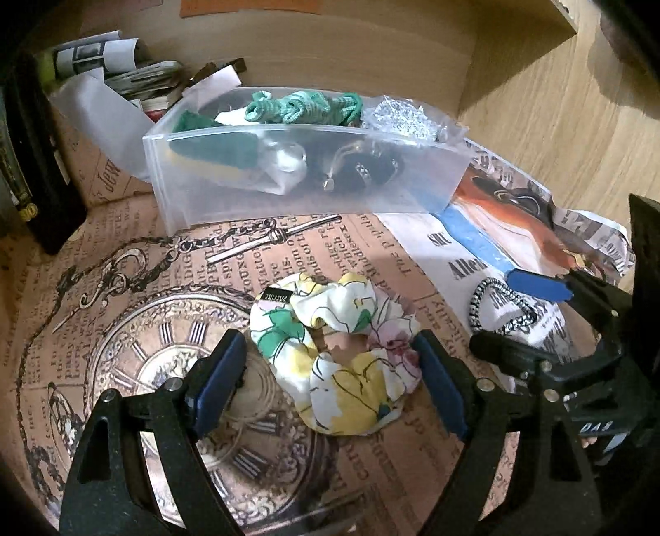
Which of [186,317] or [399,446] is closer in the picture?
[399,446]

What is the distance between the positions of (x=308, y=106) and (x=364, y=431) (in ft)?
0.549

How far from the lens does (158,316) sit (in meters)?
0.118

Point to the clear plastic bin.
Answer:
(289, 182)

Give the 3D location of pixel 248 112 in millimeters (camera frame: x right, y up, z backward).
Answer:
(-49, 92, -127)

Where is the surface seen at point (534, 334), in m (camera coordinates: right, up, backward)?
(0.149, -0.049, -0.136)

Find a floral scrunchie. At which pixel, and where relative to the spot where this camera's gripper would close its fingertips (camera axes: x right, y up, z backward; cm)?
(336,355), offset (0.3, -0.6, 1.8)

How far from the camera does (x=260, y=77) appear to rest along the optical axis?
0.291 metres

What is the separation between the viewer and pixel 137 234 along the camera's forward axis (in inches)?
6.24

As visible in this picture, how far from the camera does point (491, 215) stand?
0.250 m

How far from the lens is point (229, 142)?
0.125 m

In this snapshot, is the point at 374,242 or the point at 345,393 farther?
the point at 374,242

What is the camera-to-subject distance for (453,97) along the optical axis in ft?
1.267

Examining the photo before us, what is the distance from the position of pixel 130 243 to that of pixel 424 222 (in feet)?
0.814

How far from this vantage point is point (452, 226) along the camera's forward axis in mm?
221

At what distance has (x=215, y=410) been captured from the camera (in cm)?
7.0

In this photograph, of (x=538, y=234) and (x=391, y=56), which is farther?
(x=391, y=56)

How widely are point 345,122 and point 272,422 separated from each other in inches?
8.04

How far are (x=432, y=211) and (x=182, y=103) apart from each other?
249mm
